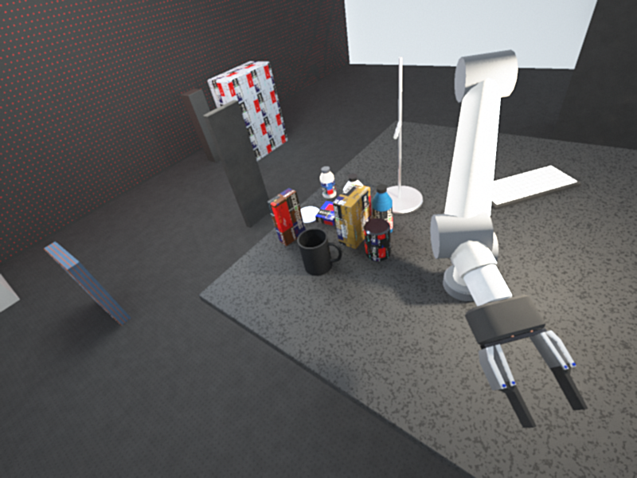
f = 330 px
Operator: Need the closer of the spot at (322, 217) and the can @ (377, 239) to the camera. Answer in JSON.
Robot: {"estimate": "can @ (377, 239)"}
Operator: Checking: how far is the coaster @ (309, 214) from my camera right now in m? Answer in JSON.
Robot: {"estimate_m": 1.173}
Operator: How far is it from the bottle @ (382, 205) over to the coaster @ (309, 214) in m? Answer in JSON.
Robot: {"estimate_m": 0.308}
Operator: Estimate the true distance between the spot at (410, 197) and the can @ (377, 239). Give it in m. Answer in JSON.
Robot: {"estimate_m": 0.327}
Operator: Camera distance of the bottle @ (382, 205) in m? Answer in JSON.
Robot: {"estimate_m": 0.960}
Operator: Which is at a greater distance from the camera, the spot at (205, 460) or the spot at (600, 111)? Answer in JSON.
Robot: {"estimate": "spot at (600, 111)"}
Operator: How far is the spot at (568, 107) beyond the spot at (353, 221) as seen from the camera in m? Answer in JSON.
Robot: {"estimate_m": 1.311}
